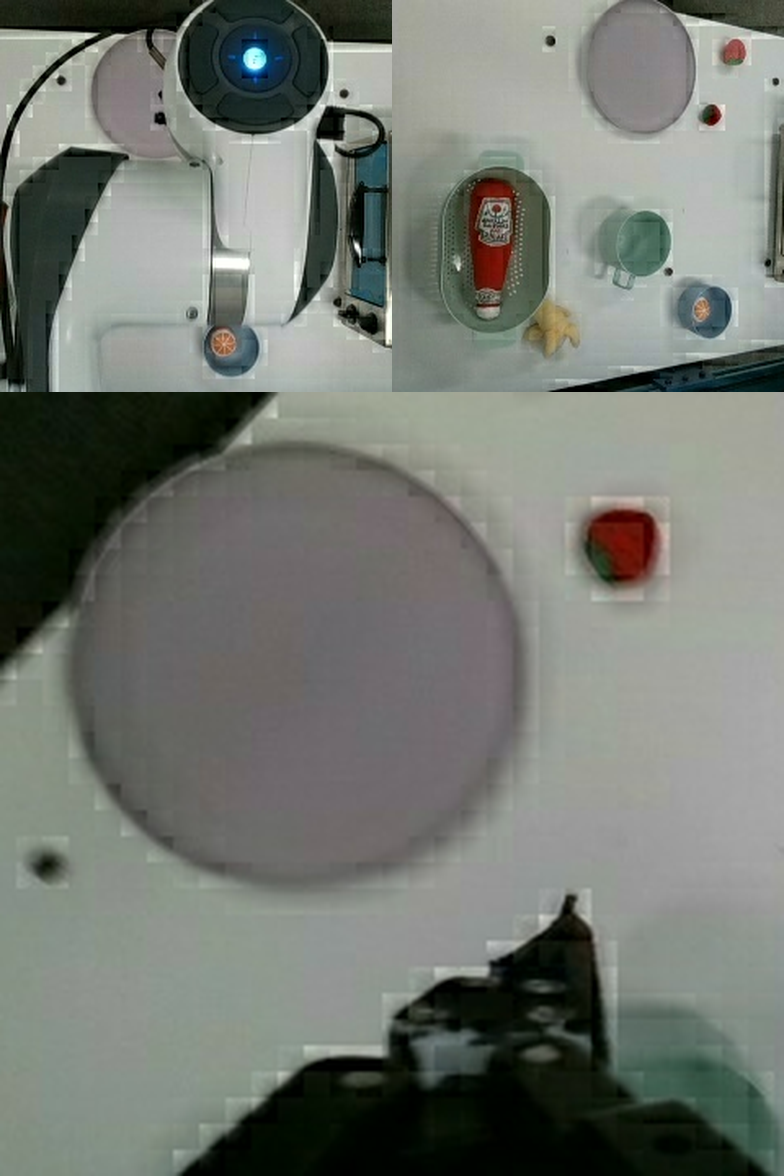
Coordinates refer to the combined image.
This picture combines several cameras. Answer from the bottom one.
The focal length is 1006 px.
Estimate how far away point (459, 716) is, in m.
0.544
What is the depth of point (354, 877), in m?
0.544
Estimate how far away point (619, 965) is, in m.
0.550
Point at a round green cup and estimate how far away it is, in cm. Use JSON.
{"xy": [700, 1086], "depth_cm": 54.7}
